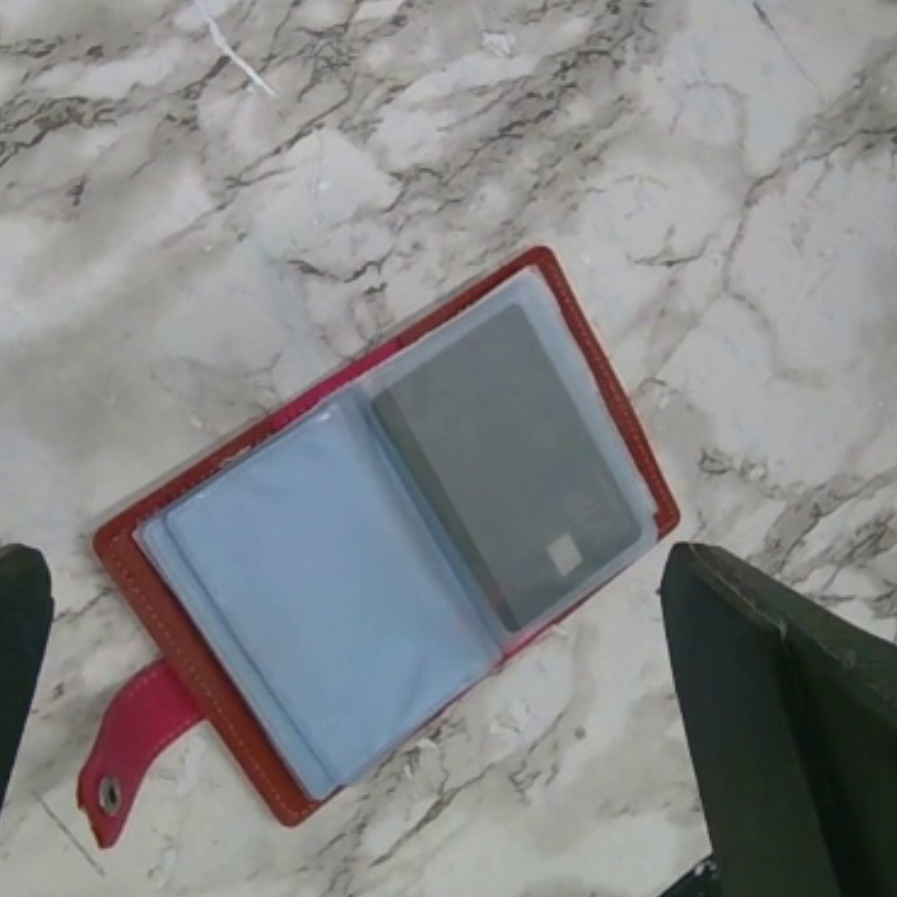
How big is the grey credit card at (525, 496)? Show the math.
Actual span: about 8.3 cm
Endpoints: (443, 351), (577, 586)
Apparent span = sqrt((577 - 443)^2 + (586 - 351)^2) = 271 px
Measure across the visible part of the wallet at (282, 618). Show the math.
Actual span: about 18.4 cm
Endpoints: (96, 739), (626, 396)
Apparent span = sqrt((626 - 96)^2 + (739 - 396)^2) = 631 px
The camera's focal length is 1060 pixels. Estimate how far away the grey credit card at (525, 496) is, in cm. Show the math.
Distance from the camera = focal length * actual span / apparent span = 1060 * 8.3 / 271 = 32.5 cm
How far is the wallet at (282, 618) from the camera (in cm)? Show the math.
Distance from the camera = focal length * actual span / apparent span = 1060 * 18.4 / 631 = 30.9 cm
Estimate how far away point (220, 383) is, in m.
0.289
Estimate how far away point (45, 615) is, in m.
0.146
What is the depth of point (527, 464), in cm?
31.3
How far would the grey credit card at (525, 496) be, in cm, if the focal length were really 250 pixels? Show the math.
Distance from the camera = focal length * actual span / apparent span = 250 * 8.3 / 271 = 7.7 cm
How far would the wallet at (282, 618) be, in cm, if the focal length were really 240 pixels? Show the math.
Distance from the camera = focal length * actual span / apparent span = 240 * 18.4 / 631 = 7.0 cm
